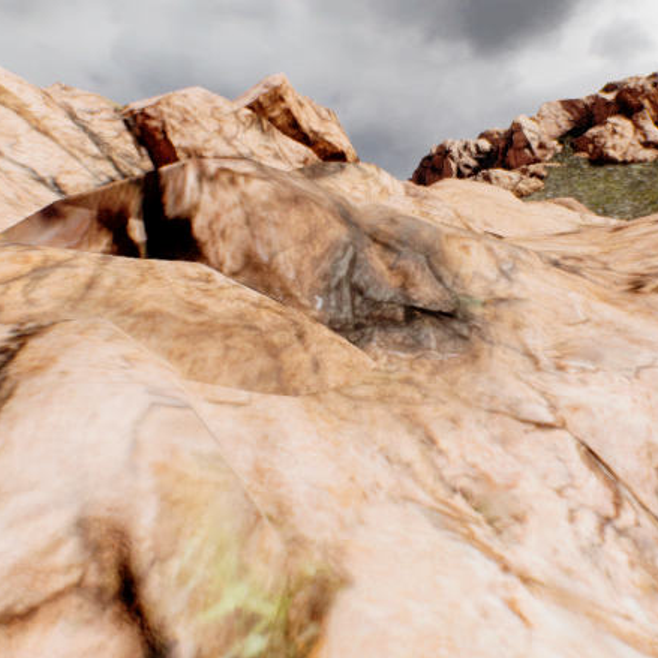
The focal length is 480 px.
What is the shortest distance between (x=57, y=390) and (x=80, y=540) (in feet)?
4.95

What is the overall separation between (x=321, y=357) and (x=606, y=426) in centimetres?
483

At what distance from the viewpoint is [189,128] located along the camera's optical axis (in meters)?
21.0

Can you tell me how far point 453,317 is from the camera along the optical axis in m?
10.1

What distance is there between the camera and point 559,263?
42.5 feet

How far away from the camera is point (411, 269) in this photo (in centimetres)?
1087

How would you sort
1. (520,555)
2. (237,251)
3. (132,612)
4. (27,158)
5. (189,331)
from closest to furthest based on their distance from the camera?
(132,612) → (520,555) → (189,331) → (237,251) → (27,158)

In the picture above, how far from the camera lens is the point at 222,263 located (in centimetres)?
970

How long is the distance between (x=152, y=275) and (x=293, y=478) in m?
4.72

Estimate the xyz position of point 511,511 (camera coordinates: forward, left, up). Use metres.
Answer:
(6.11, -2.34, -2.28)

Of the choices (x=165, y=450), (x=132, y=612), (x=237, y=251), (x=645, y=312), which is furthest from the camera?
(x=645, y=312)

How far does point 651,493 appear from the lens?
6.79m

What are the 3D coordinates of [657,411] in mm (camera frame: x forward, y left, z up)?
(7616, -5516, -1371)

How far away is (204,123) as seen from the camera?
2115 cm

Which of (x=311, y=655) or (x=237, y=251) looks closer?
(x=311, y=655)

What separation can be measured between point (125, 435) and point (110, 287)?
4.07m

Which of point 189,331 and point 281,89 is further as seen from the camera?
point 281,89

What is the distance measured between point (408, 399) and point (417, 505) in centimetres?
227

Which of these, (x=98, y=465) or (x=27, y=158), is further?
(x=27, y=158)

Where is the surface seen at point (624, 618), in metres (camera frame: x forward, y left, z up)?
(4.89, -3.02, -2.91)

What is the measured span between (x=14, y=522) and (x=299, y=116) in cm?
2515

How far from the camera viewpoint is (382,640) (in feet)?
13.8

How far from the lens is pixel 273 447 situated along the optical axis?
21.8ft
